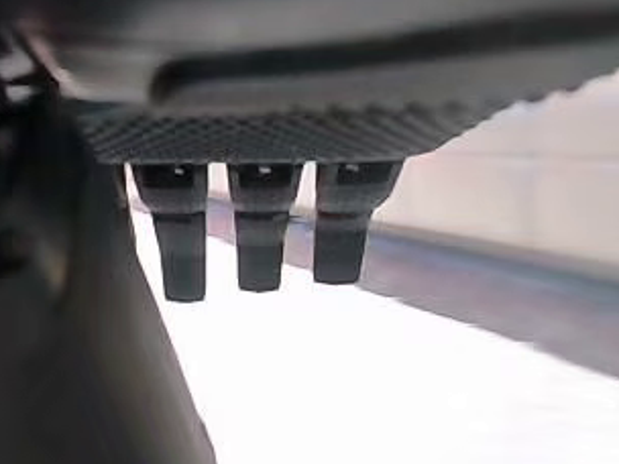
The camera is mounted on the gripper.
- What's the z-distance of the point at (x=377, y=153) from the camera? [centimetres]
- ~8.1 centimetres
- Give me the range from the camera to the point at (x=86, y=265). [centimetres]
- ~6.1 centimetres
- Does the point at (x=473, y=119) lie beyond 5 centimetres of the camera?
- Yep
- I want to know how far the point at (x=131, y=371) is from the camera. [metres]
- ~0.067 metres
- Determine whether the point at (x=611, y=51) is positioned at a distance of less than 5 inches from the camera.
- Yep
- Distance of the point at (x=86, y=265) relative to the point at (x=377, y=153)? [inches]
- ~1.5 inches
